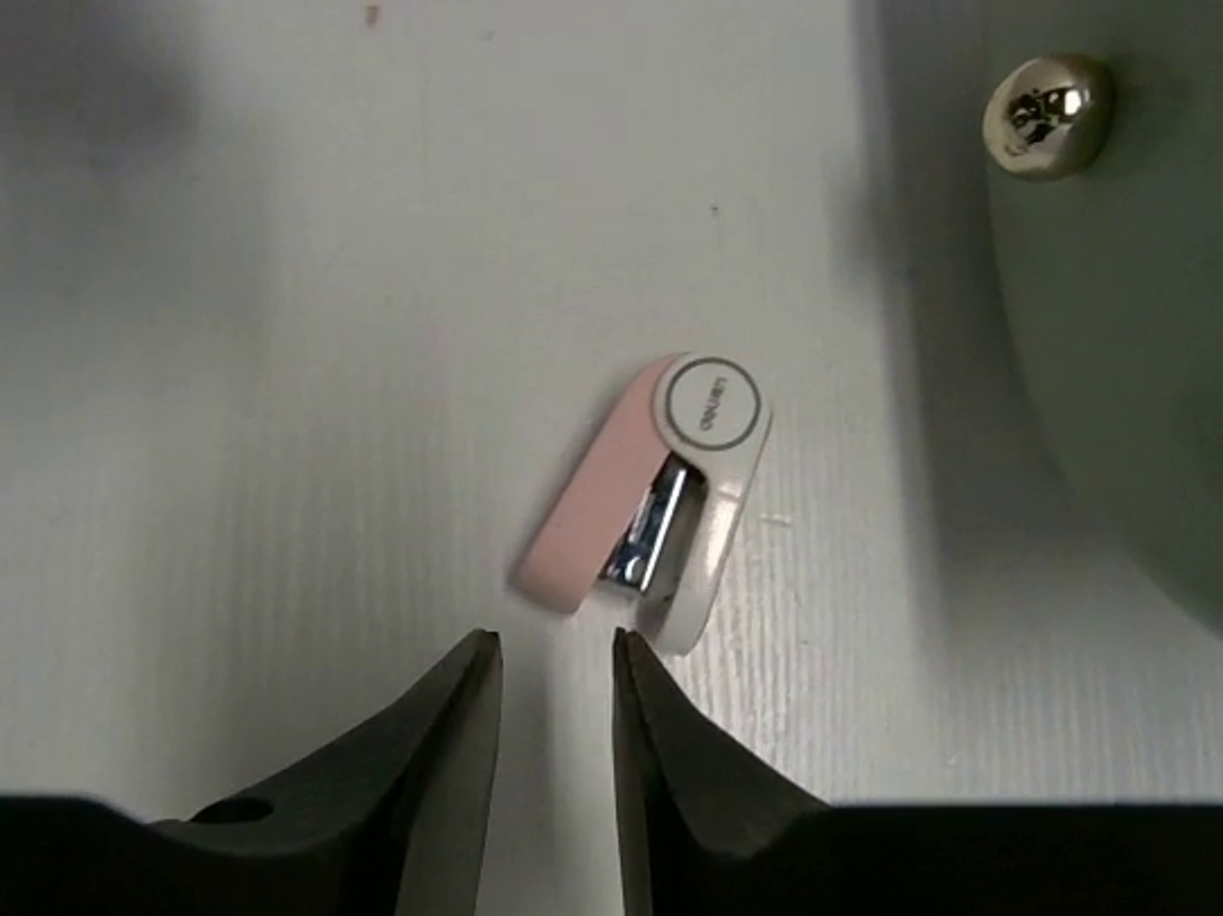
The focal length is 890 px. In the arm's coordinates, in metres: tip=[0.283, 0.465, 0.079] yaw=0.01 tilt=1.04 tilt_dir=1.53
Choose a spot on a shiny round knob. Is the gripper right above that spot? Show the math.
Shiny round knob: pixel (1048, 113)
Going straight down, the gripper lands at: (544, 663)
Error right in the picture ≈ 0.091 m
Error up in the picture ≈ 0.100 m
Picture right, in the arm's axes = (cos(yaw), sin(yaw)) = (cos(0.01), sin(0.01)) = (1.000, 0.010)
Picture up, in the arm's axes = (-sin(yaw), cos(yaw)) = (-0.010, 1.000)
Move = error right × picture right + error up × picture up = 0.091 × (1.000, 0.010) + 0.100 × (-0.010, 1.000) = (0.090, 0.101) m
Target = tip + move = (0.283, 0.465) + (0.090, 0.101) = (0.373, 0.566) m
Distance to move = √(0.090² + 0.101²) = 0.135 m
Lined up (within 0.02 m)? 0.135 ≥ 0.02, so no
